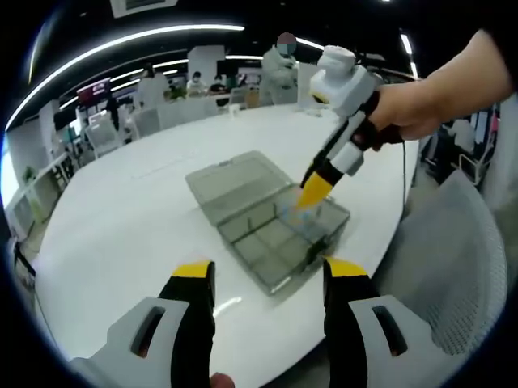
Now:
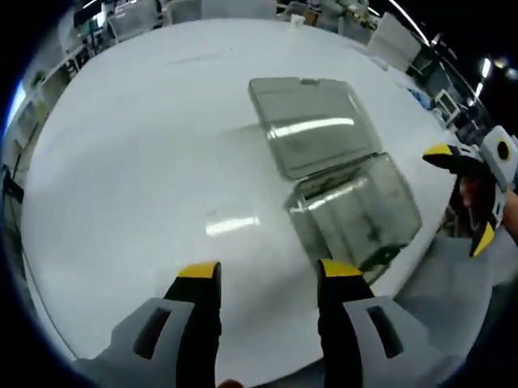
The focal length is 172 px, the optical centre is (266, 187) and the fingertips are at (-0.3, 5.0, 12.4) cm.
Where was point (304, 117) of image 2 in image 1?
[225, 186]
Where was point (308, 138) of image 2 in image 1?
[229, 198]
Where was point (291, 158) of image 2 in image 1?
[217, 215]
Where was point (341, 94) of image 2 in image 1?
[252, 159]
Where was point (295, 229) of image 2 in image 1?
[236, 261]
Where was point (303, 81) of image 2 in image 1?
[220, 164]
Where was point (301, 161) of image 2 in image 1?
[224, 213]
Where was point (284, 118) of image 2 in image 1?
[210, 191]
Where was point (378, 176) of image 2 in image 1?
[292, 201]
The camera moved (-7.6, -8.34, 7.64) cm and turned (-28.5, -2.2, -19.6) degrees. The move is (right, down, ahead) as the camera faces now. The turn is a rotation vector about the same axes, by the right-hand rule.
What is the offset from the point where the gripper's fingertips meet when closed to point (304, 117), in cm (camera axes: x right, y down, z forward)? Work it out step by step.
Match in image 1: (225, 186)
Lens distortion: too large to triangulate
Estimated depth ≈ 18.0 cm
Right of the camera ≈ 4.3 cm
Down from the camera ≈ -7.9 cm
From the fingertips = (right, down, depth) − fingertips = (4.3, -7.9, 18.0) − (-0.3, 5.0, 12.4) = (4.6, -12.9, 5.6) cm
Would the fingertips close on that exact spot? no
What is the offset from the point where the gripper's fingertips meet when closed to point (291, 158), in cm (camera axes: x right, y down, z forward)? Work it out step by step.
Match in image 1: (217, 215)
Lens distortion: small
Corrected for the turn = (217, 215) rotated by (28.5, 2.2, 19.6) degrees = (229, 110)
Shift in x = 229 − 291 = -62 px
Pixels from centre = 229 − 266 = -37 px
Depth = (focal length × move right − pixels from centre × move ahead) / shift = (172 × (-7.6) − (-37) × 7.64) / (-62) = (-1307.2 − (-282.68)) / (-62) = -1024.52 / (-62) = 16.5 cm
Right of the camera = (x − centre x) × depth / focal length = (291 − 266) × 16.5 / 172 = 2.4 cm
Down from the camera = (y − centre y) × depth / focal length = (158 − 187) × 16.5 / 172 = -2.8 cm
From the fingertips = (right, down, depth) − fingertips = (2.4, -2.8, 16.5) − (-0.3, 5.0, 12.4) = (2.7, -7.8, 4.1) cm
Would the fingertips close on that exact spot? no
